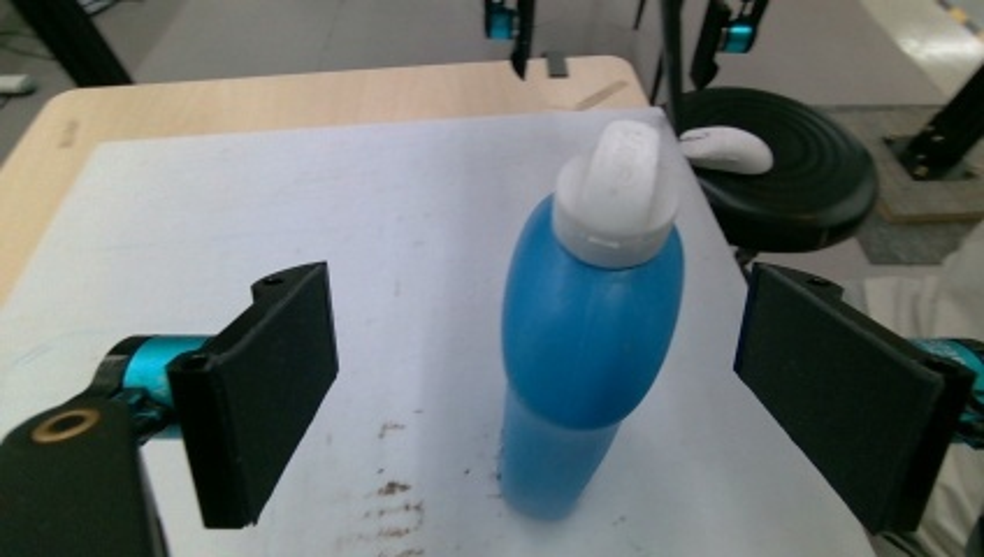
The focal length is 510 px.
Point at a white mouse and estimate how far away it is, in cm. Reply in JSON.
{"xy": [727, 147], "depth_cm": 60.9}
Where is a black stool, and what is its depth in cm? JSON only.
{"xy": [801, 184], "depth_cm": 61.9}
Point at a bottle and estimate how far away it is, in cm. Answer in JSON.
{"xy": [590, 323], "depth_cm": 13.4}
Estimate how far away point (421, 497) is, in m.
0.265
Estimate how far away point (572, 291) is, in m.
0.136
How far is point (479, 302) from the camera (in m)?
0.336
